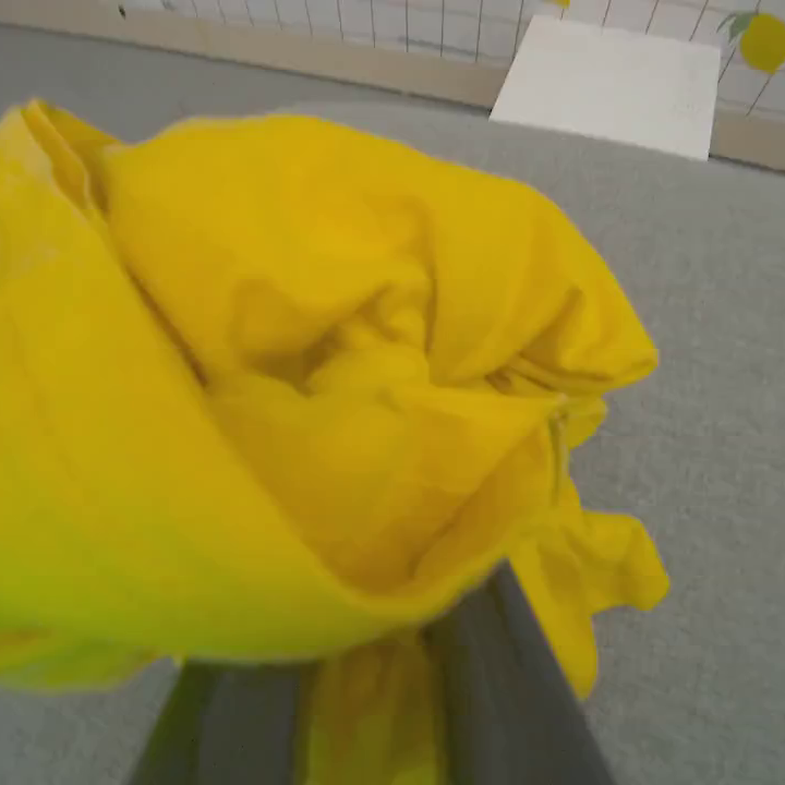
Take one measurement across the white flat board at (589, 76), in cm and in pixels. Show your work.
Physical size ≈ 21.7 cm
Edges: (512, 62), (715, 101)
Size in the image = √((715 − 512)² + (101 − 62)²) = 207 px
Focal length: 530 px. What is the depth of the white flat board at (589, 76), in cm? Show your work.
Distance = focal length × physical size ÷ size in the image = 530 × 21.7 ÷ 207 = 55.6 cm
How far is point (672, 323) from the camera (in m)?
0.18
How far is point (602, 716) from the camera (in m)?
0.13
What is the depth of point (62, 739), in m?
0.15
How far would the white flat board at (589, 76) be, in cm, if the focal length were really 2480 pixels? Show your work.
Distance = focal length × physical size ÷ size in the image = 2480 × 21.7 ÷ 207 = 260.0 cm
